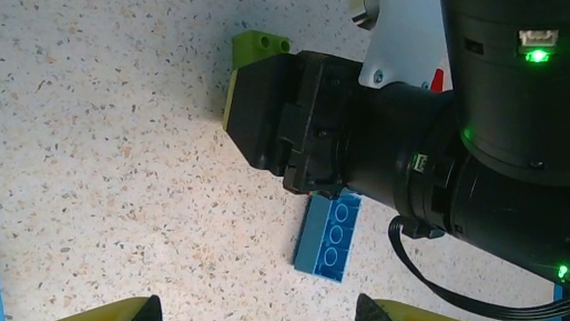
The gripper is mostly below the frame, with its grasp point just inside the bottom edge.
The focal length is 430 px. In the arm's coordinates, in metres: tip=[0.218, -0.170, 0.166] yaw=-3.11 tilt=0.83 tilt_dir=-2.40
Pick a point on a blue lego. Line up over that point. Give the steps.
Blue lego: pixel (332, 234)
Going straight down, the gripper lands at: (61, 237)
Gap right in the image ≈ 0.178 m
Gap up in the image ≈ -0.012 m
Image right, in the arm's axes = (cos(yaw), sin(yaw)) = (cos(-3.11), sin(-3.11)) = (-1.000, -0.032)
Image up, in the arm's axes = (-sin(yaw), cos(yaw)) = (0.032, -1.000)
Move = gap right × image right + gap up × image up = 0.178 × (-1.000, -0.032) + (-0.012) × (0.032, -1.000) = (-0.178, 0.006) m
Target = tip + move = (0.218, -0.170) + (-0.178, 0.006) = (0.040, -0.164) m
Distance to move = √((-0.178)² + 0.006²) = 0.178 m
Lined up before moving (within 0.02 m)? 0.178 ≥ 0.02, so no
